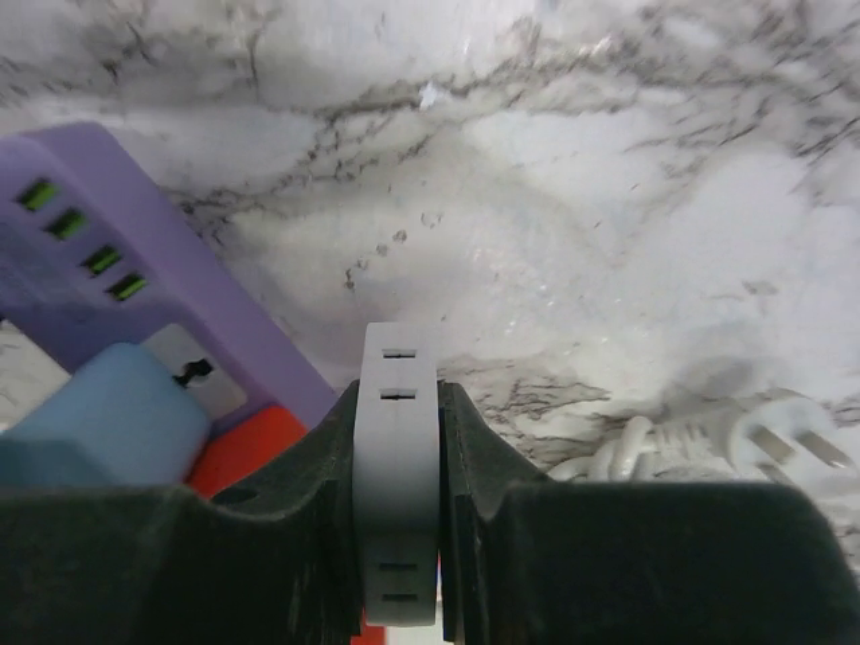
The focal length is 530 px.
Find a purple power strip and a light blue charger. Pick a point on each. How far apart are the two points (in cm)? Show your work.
Purple power strip: at (105, 268), depth ~ 14.5 cm
Light blue charger: at (121, 426), depth ~ 13.6 cm
Gap across the image ~ 4.3 cm
Depth gap = 14.5 - 13.6 = 0.9 cm
Total distance = sqrt(gap across the image**2 + depth gap**2) = sqrt(4.3**2 + 0.9**2) = 4.4 cm
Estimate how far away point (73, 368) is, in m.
0.157
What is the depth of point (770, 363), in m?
0.206
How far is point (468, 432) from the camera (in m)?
0.102
